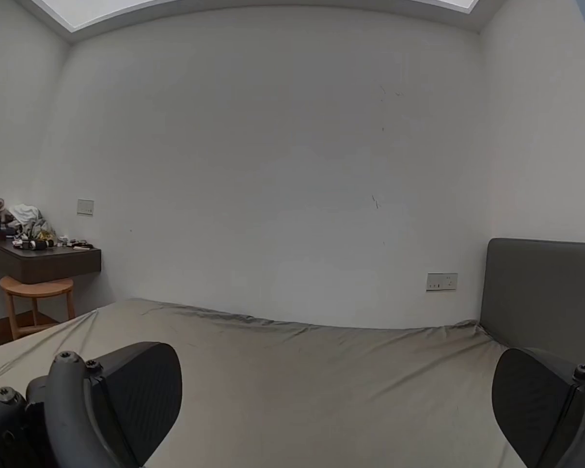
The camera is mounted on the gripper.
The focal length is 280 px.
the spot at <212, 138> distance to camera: 1.40 m.
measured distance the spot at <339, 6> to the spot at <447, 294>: 1.81 m.
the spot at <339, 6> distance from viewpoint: 1.27 m.
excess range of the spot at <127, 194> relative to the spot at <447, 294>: 0.20 m.
